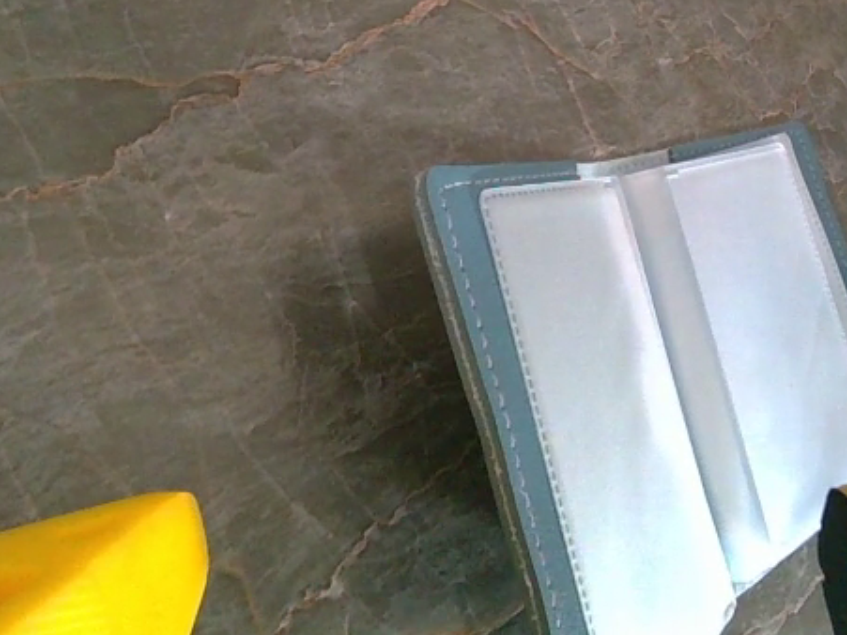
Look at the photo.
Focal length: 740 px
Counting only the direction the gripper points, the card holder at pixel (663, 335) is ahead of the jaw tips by 7 centimeters.
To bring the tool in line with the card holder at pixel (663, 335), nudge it right.
